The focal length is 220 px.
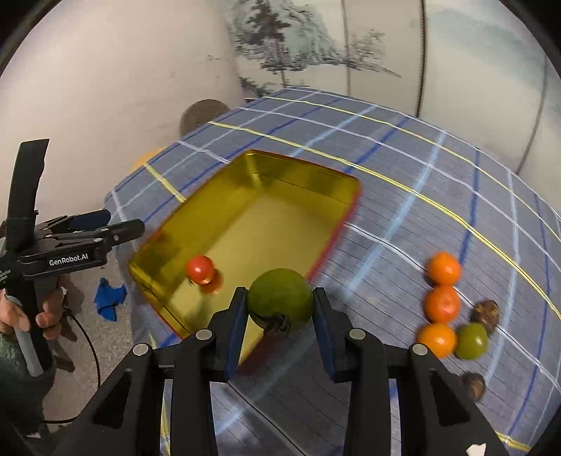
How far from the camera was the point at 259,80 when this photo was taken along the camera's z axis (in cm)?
132.3

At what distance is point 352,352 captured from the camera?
0.07 meters

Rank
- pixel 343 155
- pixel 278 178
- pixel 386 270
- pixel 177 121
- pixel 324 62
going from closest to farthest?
pixel 386 270 < pixel 278 178 < pixel 343 155 < pixel 324 62 < pixel 177 121

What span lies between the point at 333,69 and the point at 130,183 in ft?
3.80

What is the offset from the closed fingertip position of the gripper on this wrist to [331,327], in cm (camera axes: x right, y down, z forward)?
(2.1, 0.0, -4.9)

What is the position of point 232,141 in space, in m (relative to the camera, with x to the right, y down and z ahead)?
(-0.094, -0.205, 0.425)

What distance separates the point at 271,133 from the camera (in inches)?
16.50

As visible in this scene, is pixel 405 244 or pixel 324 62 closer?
pixel 405 244

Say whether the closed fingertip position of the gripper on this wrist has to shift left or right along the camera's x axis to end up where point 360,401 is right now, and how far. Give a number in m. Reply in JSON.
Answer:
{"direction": "right", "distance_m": 0.022}

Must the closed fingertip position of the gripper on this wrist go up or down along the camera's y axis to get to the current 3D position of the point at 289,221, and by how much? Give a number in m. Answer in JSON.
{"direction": "up", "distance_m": 0.055}

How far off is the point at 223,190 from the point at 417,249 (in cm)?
26.4

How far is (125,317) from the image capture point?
2.892 ft

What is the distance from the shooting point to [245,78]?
4.581ft

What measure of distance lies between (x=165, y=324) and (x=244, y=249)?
0.13 meters

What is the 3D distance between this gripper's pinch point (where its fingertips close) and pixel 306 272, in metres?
0.10

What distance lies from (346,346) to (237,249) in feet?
0.65

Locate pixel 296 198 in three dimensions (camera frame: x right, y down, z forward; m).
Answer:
(0.026, -0.053, 0.287)

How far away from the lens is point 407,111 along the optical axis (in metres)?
0.67

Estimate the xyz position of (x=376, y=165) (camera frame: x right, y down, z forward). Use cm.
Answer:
(16.1, -11.7, 31.0)

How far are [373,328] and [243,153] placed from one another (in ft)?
0.89

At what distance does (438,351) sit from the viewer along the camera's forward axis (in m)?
0.12

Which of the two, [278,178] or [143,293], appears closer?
[143,293]

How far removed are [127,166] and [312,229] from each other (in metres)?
1.67

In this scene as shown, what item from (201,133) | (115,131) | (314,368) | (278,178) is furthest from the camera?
(115,131)

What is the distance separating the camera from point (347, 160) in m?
0.33

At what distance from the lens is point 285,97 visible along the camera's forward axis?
0.58 m

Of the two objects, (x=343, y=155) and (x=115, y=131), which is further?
(x=115, y=131)
